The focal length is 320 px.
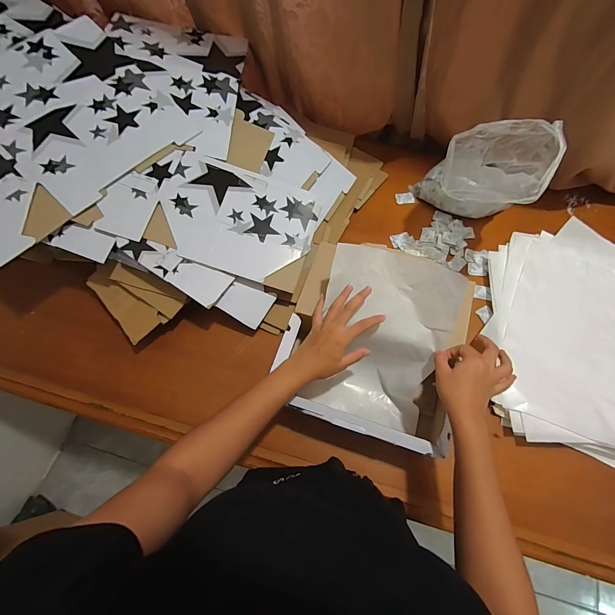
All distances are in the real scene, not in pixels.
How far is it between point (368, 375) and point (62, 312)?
2.280ft

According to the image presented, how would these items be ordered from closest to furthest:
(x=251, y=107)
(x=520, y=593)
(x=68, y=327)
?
(x=520, y=593), (x=251, y=107), (x=68, y=327)

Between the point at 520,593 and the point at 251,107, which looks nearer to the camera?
the point at 520,593

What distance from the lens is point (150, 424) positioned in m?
0.591

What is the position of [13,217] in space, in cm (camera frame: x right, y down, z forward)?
(-48.0, -14.8, 55.4)

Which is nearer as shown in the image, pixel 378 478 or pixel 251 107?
pixel 378 478

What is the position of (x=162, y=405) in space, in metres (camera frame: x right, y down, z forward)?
(-0.262, 0.180, 0.596)

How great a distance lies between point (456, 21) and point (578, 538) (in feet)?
2.767

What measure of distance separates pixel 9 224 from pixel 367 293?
59.6 cm

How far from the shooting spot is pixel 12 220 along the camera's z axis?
0.551m

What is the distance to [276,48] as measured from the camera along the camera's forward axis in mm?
667

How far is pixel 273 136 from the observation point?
26.45 inches

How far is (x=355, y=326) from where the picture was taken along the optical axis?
0.453m

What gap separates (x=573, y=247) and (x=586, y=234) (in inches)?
1.51

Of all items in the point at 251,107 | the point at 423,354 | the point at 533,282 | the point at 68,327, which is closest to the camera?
the point at 423,354

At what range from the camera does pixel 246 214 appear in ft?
1.959

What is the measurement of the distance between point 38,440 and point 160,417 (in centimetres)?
110.1

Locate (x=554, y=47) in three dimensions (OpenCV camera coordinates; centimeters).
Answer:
(39.1, -40.8, 47.3)

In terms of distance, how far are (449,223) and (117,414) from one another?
0.768m

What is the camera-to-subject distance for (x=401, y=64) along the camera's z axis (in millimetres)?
579

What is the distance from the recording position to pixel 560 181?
652 millimetres

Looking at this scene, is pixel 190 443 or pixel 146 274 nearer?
pixel 190 443

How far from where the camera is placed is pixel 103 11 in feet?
2.555
